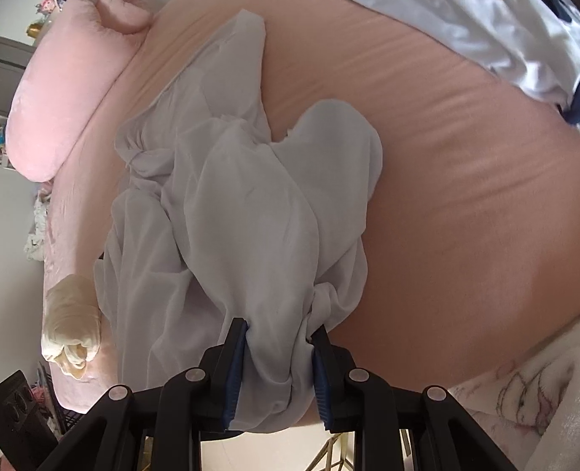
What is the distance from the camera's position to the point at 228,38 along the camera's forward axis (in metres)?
0.28

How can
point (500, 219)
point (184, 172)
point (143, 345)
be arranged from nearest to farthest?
point (500, 219), point (143, 345), point (184, 172)

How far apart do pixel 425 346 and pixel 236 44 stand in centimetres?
35.9

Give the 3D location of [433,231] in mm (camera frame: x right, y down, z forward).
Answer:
(84, -4, 137)

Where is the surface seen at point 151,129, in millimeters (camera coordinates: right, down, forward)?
(-197, -157, 316)

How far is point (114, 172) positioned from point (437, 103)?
1.571 ft

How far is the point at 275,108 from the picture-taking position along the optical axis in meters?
0.21

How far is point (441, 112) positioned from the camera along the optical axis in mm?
143

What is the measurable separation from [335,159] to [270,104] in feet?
0.38

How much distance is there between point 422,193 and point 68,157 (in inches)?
47.47

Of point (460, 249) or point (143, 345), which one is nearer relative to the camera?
point (460, 249)

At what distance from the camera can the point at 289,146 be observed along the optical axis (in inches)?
6.09

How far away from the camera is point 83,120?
0.67 metres

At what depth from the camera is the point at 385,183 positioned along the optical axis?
158mm

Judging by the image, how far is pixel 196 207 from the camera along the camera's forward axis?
0.17 meters

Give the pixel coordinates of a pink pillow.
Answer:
[65,87]

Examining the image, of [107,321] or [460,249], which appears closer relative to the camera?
[460,249]

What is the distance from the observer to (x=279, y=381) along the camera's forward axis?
0.09m
